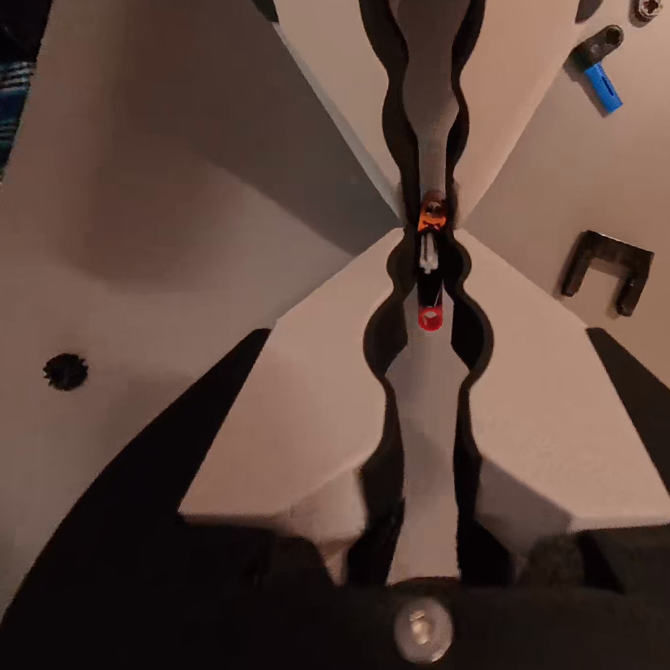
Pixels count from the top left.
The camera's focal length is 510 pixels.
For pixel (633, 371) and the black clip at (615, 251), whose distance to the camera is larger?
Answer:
black clip at (615, 251)
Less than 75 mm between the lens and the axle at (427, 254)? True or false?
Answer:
False.
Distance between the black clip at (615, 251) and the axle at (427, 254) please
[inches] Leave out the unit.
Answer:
2.7
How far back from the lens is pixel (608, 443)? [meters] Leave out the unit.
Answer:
0.069
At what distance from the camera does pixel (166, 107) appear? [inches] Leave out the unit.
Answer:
7.1
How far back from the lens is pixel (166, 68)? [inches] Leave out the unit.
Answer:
6.9
